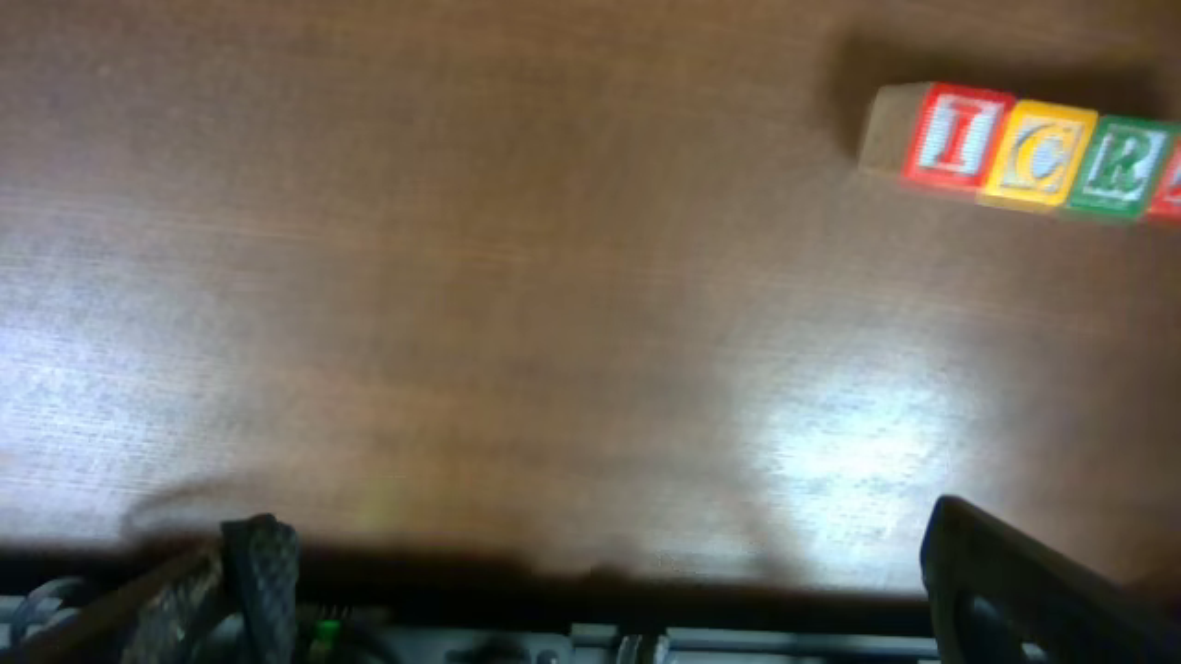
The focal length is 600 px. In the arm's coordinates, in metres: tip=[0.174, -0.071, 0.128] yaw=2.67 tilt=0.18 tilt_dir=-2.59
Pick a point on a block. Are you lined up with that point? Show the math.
Block: pixel (1047, 128)
Spot straight below the gripper: (554, 311)
Offset right in the image ≈ 0.158 m
Offset up in the image ≈ 0.068 m
Image right, in the arm's axes = (cos(yaw), sin(yaw)) = (cos(2.67), sin(2.67)) = (-0.891, 0.454)
Image up, in the arm's axes = (-sin(yaw), cos(yaw)) = (-0.454, -0.891)
Move = offset right · image right + offset up · image up = 0.158 · (-0.891, 0.454) + 0.068 · (-0.454, -0.891) = (-0.172, 0.011) m
Target = tip + move = (0.174, -0.071) + (-0.172, 0.011) = (0.002, -0.060) m
Distance to move = √((-0.172)² + 0.011²) = 0.172 m
Lined up (within 0.02 m)? 0.172 ≥ 0.02, so no
